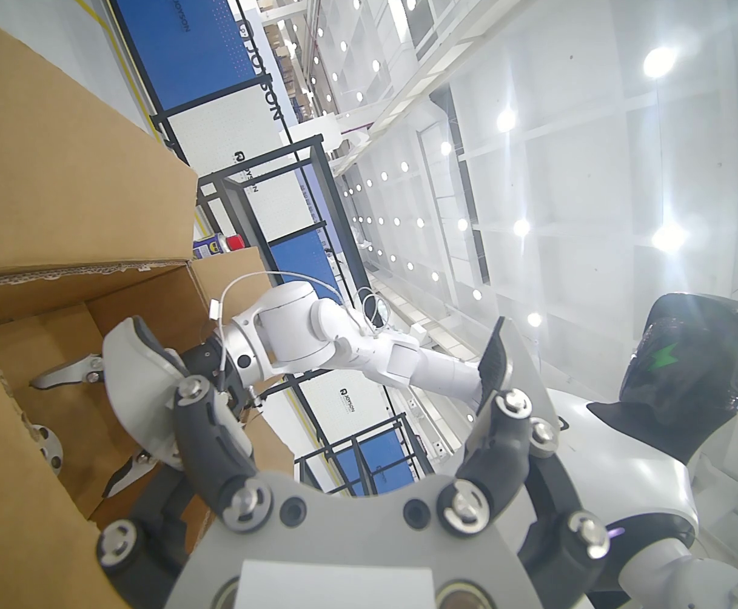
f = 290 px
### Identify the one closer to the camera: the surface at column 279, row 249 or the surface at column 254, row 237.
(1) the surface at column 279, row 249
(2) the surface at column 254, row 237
2

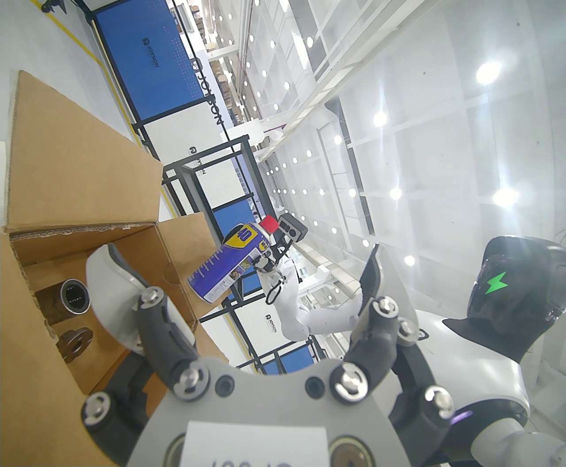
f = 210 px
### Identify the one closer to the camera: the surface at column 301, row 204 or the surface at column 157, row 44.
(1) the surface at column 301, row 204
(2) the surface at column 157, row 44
2

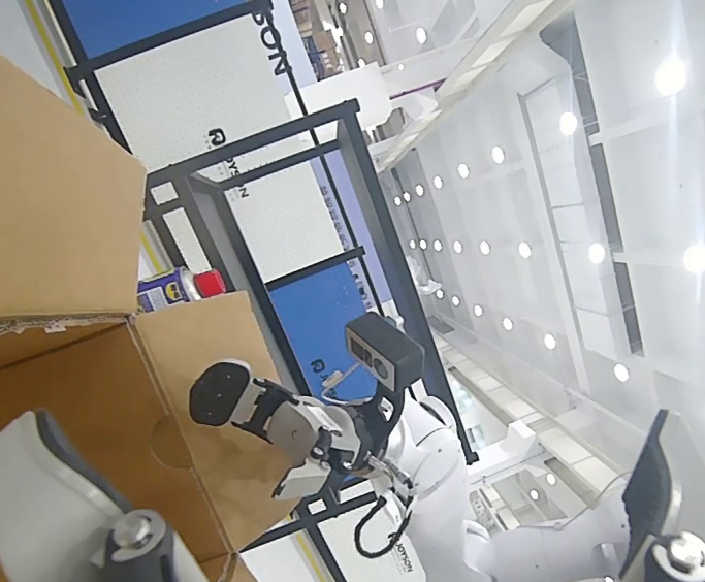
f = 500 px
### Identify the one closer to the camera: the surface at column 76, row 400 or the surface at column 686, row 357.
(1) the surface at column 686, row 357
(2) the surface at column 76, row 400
2

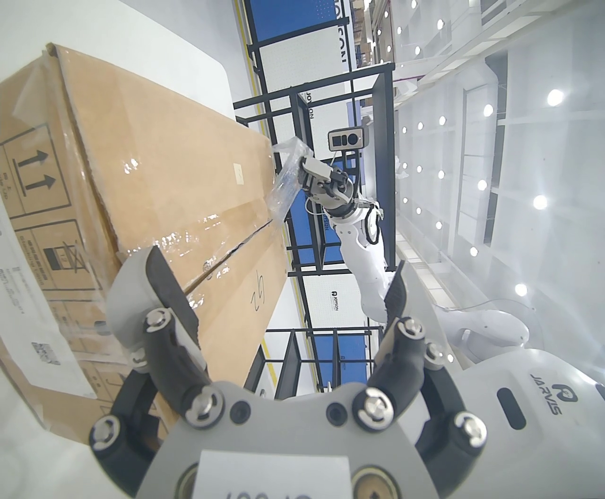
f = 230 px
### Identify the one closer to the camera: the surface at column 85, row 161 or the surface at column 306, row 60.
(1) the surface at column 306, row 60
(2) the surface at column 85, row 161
2

